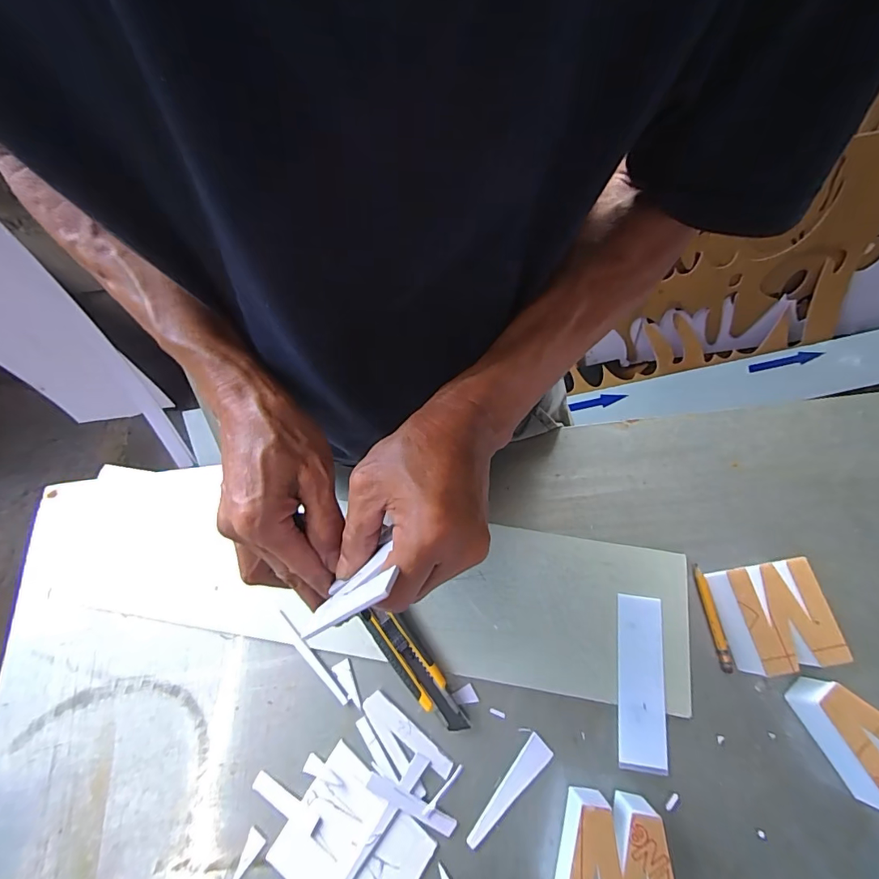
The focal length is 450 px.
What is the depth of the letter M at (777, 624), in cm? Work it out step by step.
Edges: (758, 564), (798, 673)
Real size across the view ≈ 10.1 cm
Size in the image = √((798 - 758)² + (673 - 564)²) = 116 px
Depth = focal length · real size / size in the image = 450 · 10.1 / 116 = 39.2 cm
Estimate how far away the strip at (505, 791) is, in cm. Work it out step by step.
Edges: (542, 739), (473, 850)
Real size across the view ≈ 10.8 cm
Size in the image = √((542 - 473)² + (850 - 739)²) = 131 px
Depth = focal length · real size / size in the image = 450 · 10.8 / 131 = 37.1 cm
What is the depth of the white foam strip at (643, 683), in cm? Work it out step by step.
Edges: (643, 596), (643, 771)
Real size across the view ≈ 15.2 cm
Size in the image = 771 - 596 = 175 px
Depth = focal length · real size / size in the image = 450 · 15.2 / 175 = 39.1 cm
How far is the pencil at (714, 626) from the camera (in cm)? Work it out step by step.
Edges: (695, 565), (730, 673)
Real size across the view ≈ 10.4 cm
Size in the image = √((730 - 695)² + (673 - 565)²) = 114 px
Depth = focal length · real size / size in the image = 450 · 10.4 / 114 = 41.1 cm
